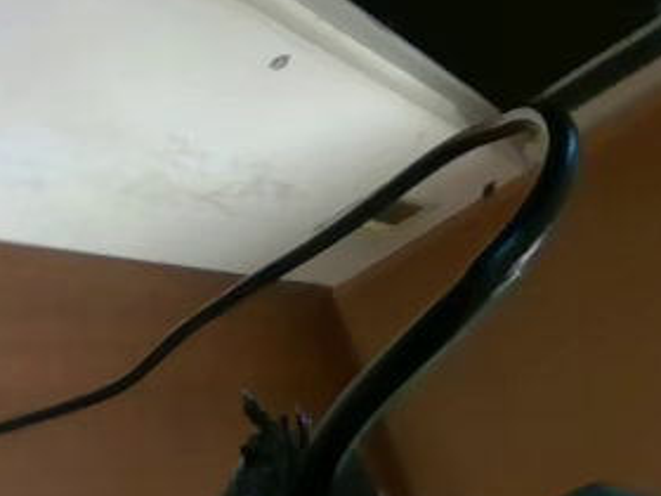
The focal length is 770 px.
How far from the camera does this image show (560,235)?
3.566 feet

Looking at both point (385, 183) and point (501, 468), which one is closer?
point (385, 183)

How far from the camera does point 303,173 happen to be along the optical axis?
33.73 inches

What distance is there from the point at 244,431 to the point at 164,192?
1.015 feet

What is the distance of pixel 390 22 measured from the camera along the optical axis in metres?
0.74

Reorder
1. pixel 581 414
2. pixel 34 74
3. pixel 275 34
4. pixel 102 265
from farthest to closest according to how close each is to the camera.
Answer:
pixel 581 414
pixel 102 265
pixel 275 34
pixel 34 74

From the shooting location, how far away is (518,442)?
1.08 metres

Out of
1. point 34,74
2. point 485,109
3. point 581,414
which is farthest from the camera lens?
point 581,414

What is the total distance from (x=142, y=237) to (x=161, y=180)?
0.12 m

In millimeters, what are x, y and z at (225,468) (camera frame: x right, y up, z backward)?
(-115, -241, -857)

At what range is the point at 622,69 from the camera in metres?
1.01

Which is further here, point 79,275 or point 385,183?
point 385,183

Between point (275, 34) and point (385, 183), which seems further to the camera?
point (385, 183)

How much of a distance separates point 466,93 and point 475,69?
0.105ft

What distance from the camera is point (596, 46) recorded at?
929mm

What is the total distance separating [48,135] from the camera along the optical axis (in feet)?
2.05

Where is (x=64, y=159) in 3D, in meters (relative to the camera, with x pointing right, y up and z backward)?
(-0.234, 0.078, -0.666)

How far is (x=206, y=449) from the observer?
33.34 inches

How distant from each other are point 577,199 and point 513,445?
0.35m

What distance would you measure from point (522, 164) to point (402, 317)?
0.30 m

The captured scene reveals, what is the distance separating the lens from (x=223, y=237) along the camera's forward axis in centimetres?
93.3

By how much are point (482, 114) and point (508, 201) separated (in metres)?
0.22

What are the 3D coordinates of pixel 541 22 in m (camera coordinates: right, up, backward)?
(0.233, 0.249, -0.834)
